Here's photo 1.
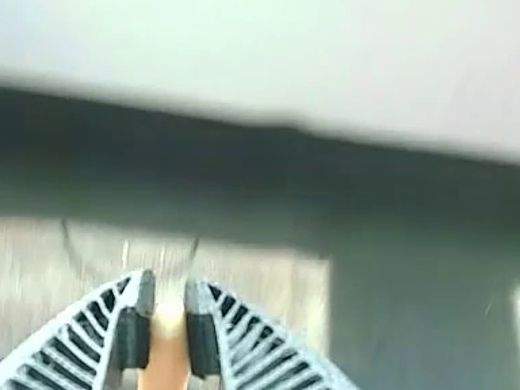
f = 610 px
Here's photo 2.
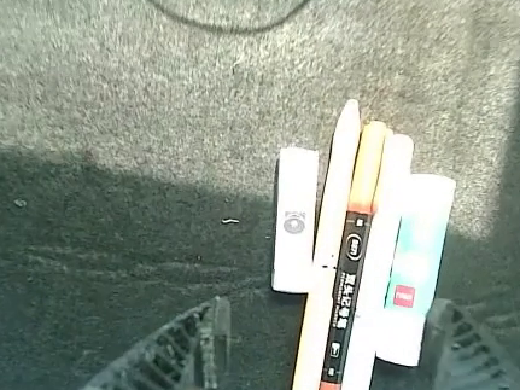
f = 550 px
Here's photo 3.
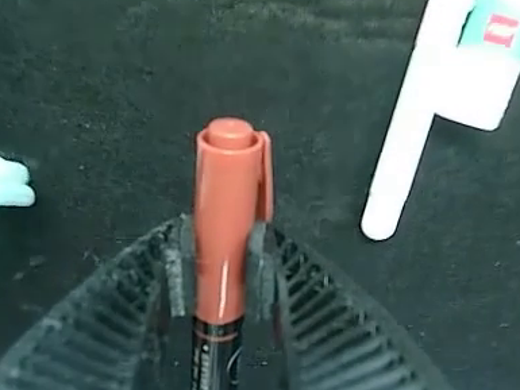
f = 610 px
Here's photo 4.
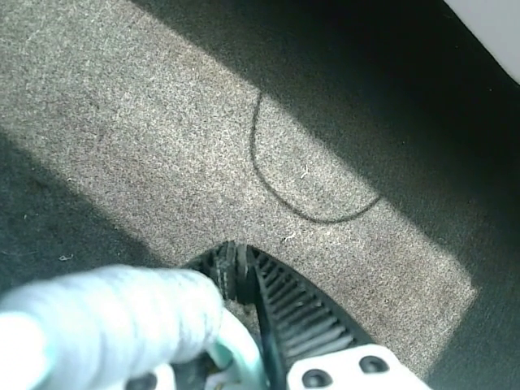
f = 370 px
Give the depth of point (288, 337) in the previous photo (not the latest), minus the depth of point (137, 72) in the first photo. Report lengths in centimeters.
-39.1 cm
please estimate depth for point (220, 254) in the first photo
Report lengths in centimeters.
about 45.1 cm
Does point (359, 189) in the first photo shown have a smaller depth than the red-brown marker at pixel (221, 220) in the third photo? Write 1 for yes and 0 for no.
0
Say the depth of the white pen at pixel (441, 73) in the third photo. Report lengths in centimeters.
about 21.2 cm
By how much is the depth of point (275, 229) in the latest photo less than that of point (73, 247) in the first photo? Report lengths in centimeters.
24.2 cm
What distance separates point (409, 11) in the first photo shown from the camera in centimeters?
about 42.9 cm
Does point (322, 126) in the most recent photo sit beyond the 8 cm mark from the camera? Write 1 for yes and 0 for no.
1
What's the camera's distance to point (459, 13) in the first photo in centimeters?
about 42.3 cm
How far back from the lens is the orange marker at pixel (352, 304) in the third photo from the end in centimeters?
about 23.8 cm
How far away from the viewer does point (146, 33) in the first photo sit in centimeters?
about 46.4 cm
